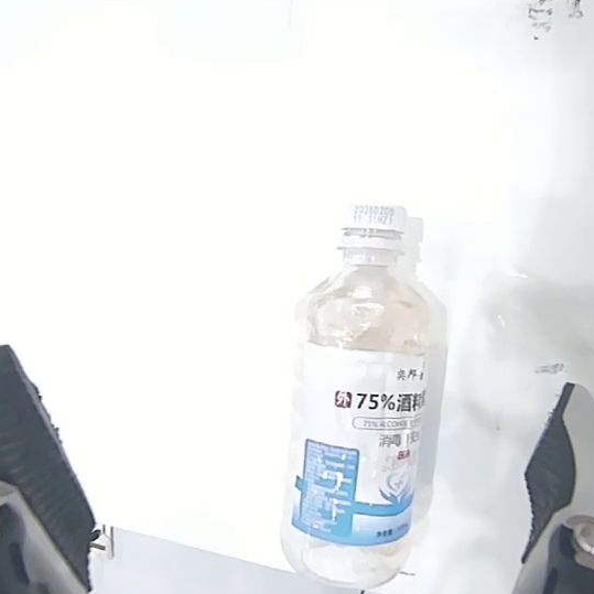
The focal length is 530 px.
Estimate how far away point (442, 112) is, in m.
0.26
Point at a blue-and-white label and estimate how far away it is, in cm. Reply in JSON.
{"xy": [357, 400], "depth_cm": 22.9}
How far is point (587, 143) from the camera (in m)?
0.24
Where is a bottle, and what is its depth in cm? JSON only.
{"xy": [363, 339], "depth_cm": 23.0}
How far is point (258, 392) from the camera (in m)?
0.31
